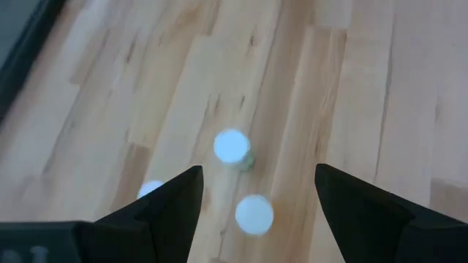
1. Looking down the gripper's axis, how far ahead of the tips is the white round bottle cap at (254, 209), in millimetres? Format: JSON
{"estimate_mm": 40}
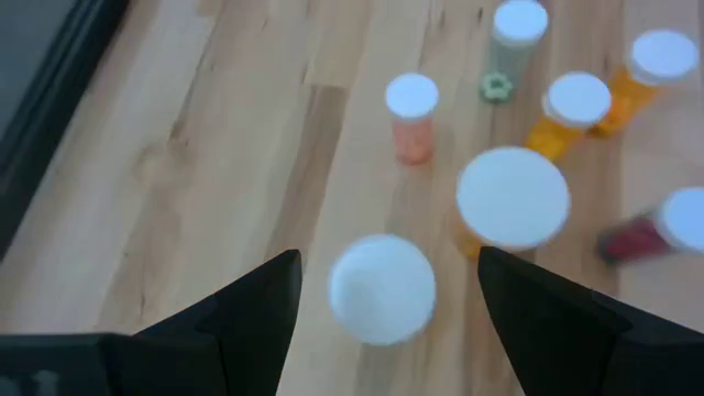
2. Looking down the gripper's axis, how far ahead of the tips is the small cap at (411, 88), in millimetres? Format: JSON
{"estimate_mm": 91}
